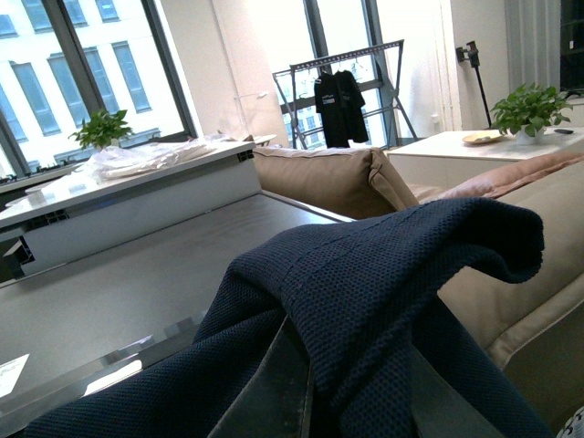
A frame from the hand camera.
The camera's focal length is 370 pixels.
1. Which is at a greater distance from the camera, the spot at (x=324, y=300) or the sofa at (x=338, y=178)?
sofa at (x=338, y=178)
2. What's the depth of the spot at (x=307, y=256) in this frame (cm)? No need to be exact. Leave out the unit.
8
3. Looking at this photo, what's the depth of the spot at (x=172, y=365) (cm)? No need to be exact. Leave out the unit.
9
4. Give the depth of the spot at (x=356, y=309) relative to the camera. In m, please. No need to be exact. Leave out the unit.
0.06
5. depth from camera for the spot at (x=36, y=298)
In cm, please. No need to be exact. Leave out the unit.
53
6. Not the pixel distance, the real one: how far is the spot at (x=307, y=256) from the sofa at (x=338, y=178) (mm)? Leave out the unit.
724
